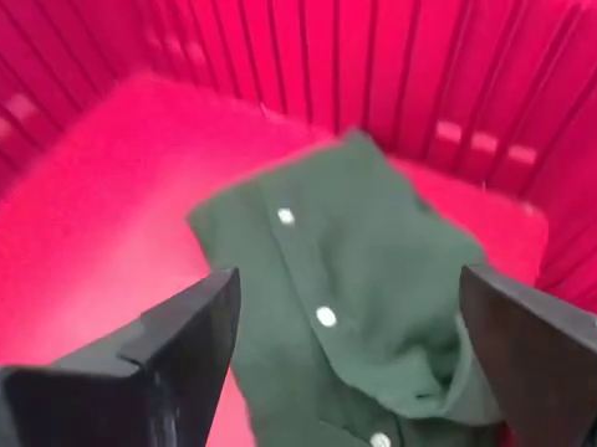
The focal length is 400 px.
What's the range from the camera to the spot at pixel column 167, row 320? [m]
0.07 metres
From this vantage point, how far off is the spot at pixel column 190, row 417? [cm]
8 centimetres
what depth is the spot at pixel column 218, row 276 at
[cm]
10 centimetres
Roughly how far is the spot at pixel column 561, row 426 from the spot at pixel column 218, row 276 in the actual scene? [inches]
3 inches
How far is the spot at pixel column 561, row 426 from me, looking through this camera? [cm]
7 centimetres
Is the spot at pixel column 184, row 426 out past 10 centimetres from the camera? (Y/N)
N
